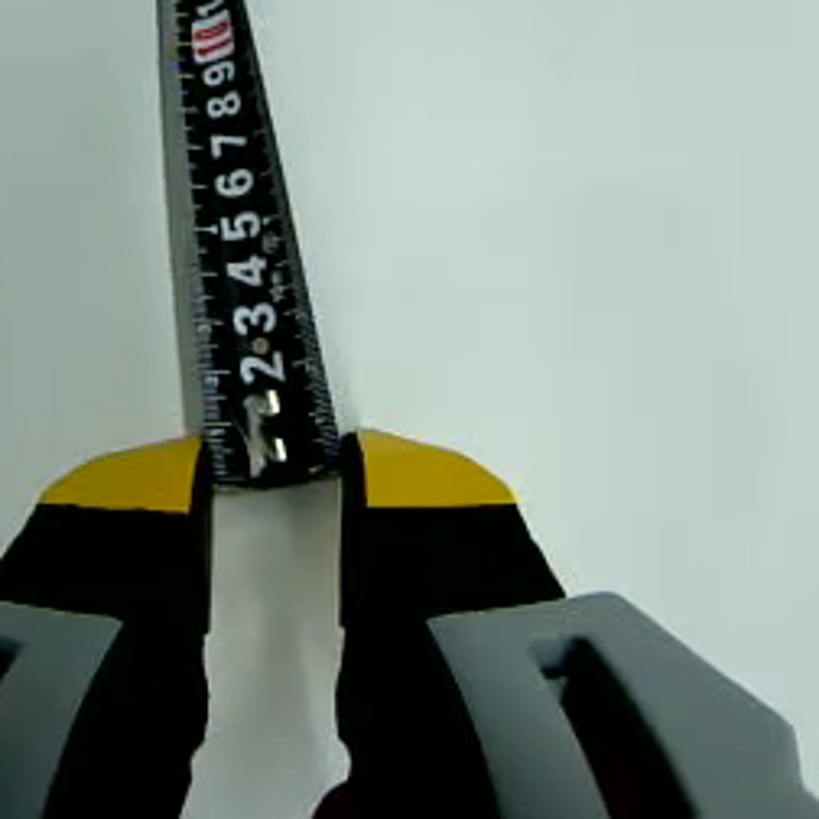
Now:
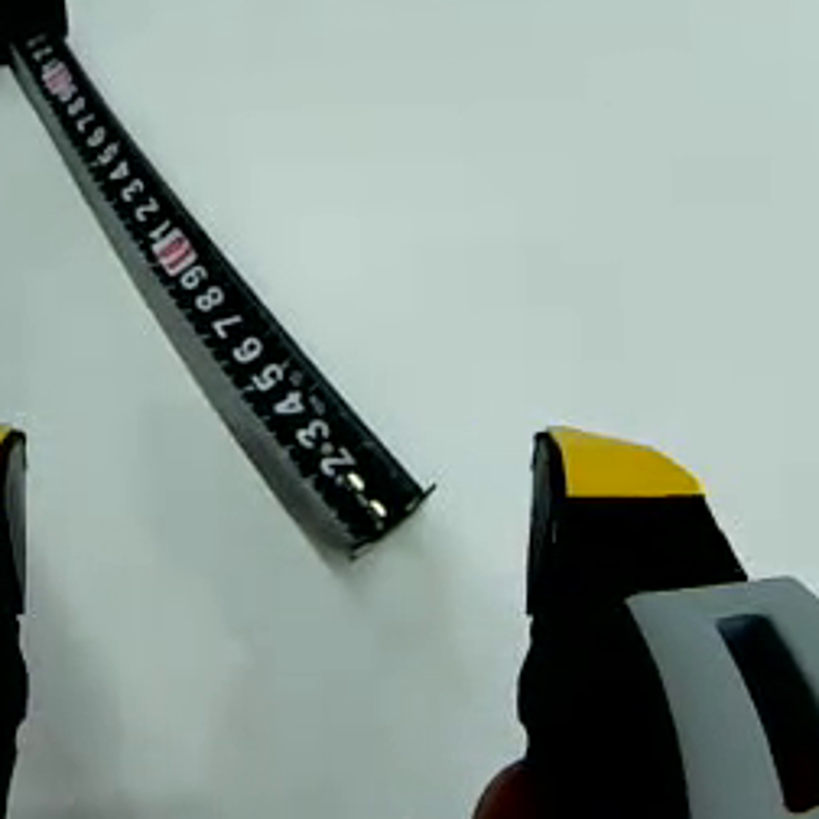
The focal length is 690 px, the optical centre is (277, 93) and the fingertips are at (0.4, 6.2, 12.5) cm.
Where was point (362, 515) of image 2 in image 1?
[246, 453]
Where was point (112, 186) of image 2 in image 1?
out of view
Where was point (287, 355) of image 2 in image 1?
[273, 210]
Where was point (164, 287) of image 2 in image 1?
[180, 73]
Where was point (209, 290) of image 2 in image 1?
[228, 95]
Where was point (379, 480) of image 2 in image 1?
[296, 415]
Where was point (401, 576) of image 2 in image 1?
[269, 533]
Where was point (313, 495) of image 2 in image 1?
[212, 397]
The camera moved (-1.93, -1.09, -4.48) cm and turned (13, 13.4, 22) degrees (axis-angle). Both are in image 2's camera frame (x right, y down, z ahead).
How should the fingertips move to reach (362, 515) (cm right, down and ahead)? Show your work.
Same point in image 1: (246, 453)
Lens distortion: too large to triangulate
Depth by eye ≈ 14.2 cm
Right of the camera ≈ 2.0 cm
Down from the camera ≈ 10.1 cm
Offset = (right, down, depth) - fingertips = (2.0, 10.1, 14.2) - (0.4, 6.2, 12.5) = (1.6, 3.9, 1.7) cm
Between the fingers? no
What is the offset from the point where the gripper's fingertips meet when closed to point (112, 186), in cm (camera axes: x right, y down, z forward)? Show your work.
Same point in image 1: out of view, so can't triangulate
Depth by eye ≈ 22.5 cm
Right of the camera = (x - centre x) * depth / focal length = (112 - 277) * 22.5 / 690 = -5.4 cm
Down from the camera = (y - centre y) * depth / focal length = (186 - 93) * 22.5 / 690 = 3.0 cm
Offset = (right, down, depth) - fingertips = (-5.4, 3.0, 22.5) - (0.4, 6.2, 12.5) = (-5.8, -3.2, 10.0) cm
Between the fingers? no
